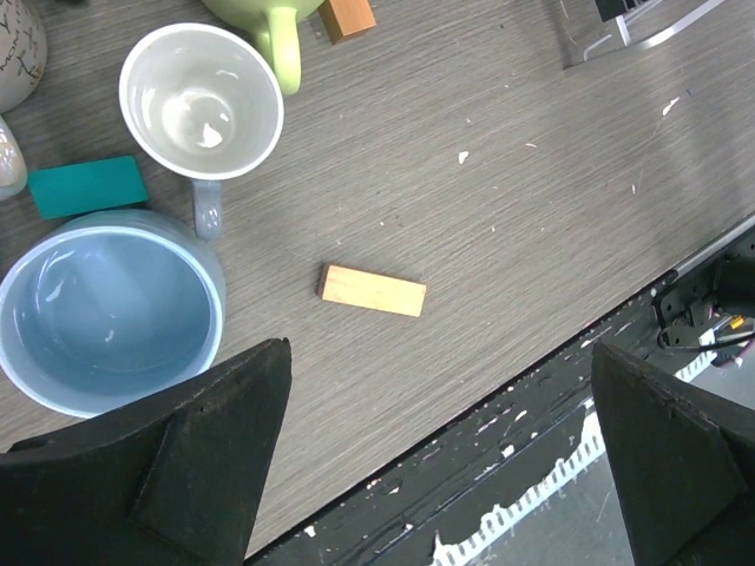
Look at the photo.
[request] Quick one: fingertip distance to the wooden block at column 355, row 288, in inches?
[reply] 8.5 inches
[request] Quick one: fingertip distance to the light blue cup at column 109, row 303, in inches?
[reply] 9.6 inches
